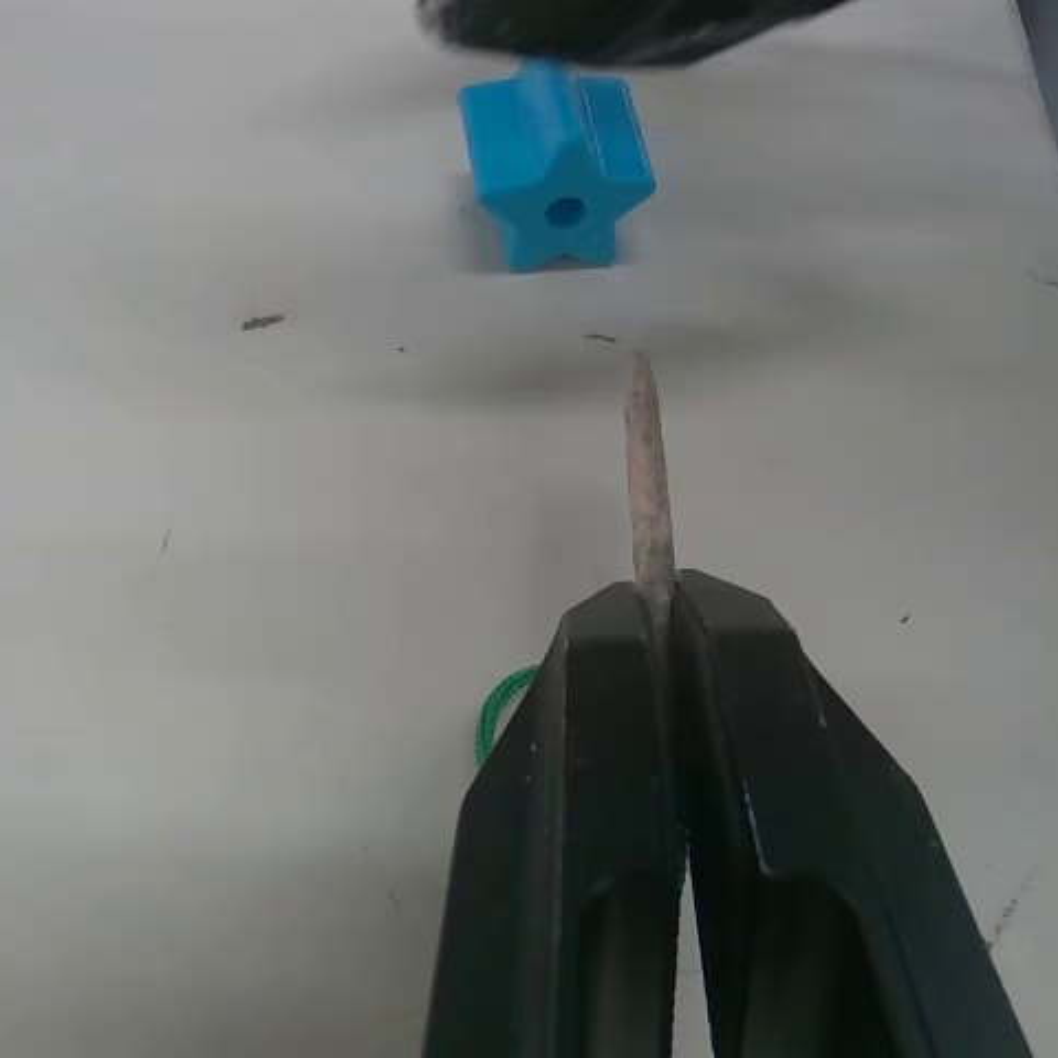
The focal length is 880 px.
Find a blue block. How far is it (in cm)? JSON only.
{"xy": [554, 197], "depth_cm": 15.0}
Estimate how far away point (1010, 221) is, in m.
0.179
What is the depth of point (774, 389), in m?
0.150
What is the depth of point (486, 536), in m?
0.130
